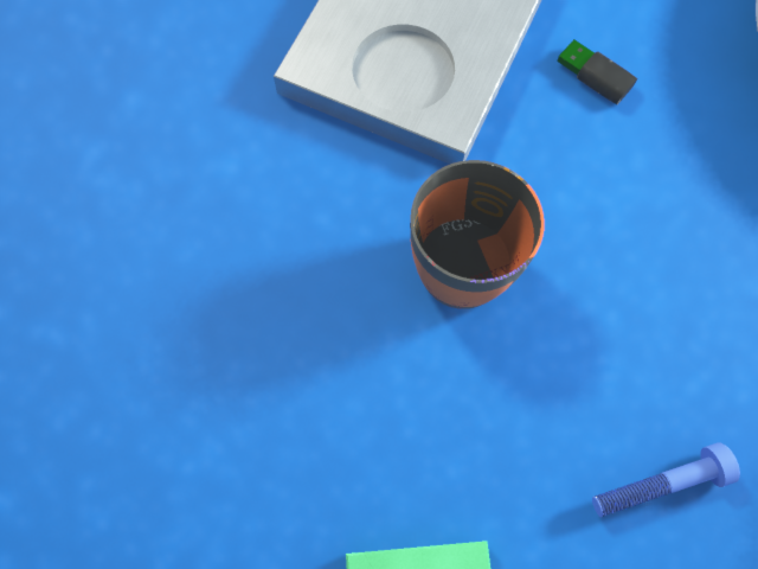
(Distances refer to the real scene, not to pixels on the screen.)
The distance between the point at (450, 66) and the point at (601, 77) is 6.7 cm.
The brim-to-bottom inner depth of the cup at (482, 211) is 4.1 cm.
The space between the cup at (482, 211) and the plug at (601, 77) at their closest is 8.4 cm.
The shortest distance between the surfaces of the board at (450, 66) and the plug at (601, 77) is 1.8 cm.
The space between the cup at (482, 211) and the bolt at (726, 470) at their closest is 8.1 cm.
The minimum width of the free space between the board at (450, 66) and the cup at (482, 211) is 2.6 cm.
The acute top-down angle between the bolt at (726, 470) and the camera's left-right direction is 18 deg.
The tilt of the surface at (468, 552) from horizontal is 0 deg.
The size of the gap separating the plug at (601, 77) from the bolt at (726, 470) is 15.1 cm.
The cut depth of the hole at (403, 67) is 0.4 cm.
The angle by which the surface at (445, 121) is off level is 0 deg.
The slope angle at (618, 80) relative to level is 1 deg.
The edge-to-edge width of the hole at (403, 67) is 4.5 cm.
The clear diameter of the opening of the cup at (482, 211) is 4.5 cm.
